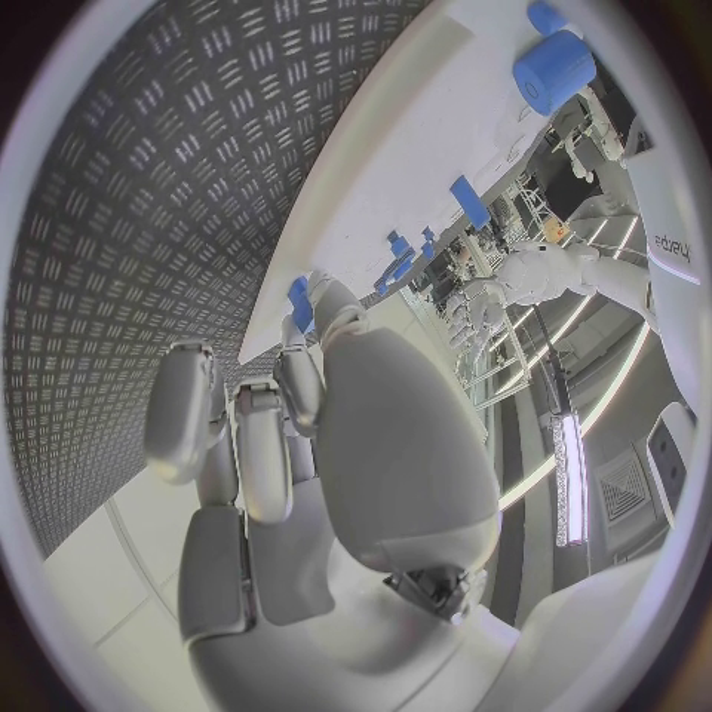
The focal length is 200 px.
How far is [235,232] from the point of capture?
69 millimetres

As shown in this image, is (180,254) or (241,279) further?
(241,279)

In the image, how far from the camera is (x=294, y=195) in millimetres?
76

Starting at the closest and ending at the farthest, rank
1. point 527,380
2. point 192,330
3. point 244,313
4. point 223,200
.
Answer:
1. point 223,200
2. point 192,330
3. point 244,313
4. point 527,380

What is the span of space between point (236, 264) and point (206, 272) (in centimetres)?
1.5

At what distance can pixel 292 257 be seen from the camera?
100 mm

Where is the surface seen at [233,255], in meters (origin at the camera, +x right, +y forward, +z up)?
(-0.053, 0.079, 0.037)

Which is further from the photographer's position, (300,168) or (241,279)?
(241,279)

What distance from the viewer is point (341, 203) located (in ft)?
0.263

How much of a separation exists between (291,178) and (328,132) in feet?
0.069

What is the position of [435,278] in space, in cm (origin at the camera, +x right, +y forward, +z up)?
(81.2, 176.3, 59.4)

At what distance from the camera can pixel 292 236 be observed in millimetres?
89

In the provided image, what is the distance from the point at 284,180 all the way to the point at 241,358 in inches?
5.18

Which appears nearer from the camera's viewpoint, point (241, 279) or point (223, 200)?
point (223, 200)

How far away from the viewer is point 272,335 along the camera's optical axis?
17.7 centimetres

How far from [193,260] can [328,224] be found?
6.3cm

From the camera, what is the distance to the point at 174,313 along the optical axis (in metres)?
0.073

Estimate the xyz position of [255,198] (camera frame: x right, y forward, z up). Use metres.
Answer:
(-0.036, 0.064, 0.049)

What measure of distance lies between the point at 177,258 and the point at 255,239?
37 millimetres

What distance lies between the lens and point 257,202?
2.60 inches

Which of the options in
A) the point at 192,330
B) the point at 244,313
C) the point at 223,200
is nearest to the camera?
the point at 223,200

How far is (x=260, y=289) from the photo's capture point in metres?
0.112

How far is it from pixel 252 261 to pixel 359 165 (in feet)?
0.208
